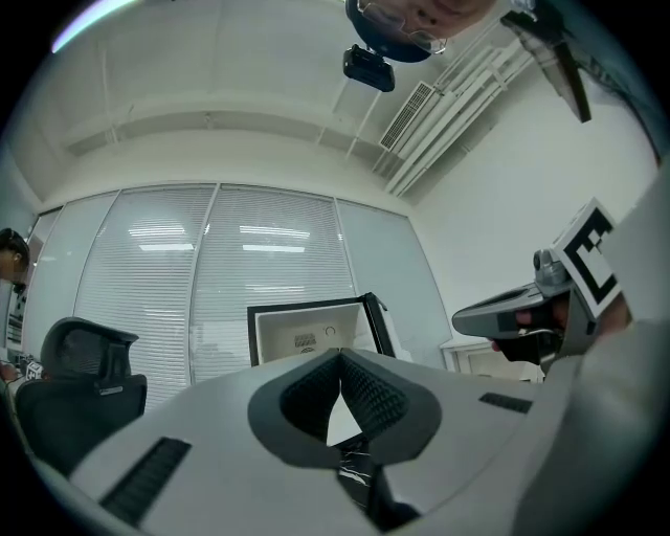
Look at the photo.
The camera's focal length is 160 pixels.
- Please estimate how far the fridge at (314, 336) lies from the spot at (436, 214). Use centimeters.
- Approximately 207.4 centimeters.
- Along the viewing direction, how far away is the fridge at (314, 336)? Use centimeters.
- 66.5 centimeters.
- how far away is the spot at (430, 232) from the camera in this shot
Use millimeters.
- That's 1862 millimeters.
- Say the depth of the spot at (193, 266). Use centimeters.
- Looks like 81.0 centimeters.
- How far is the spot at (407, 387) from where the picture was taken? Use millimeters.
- Around 52 millimeters.
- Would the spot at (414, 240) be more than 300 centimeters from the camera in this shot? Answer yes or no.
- No.
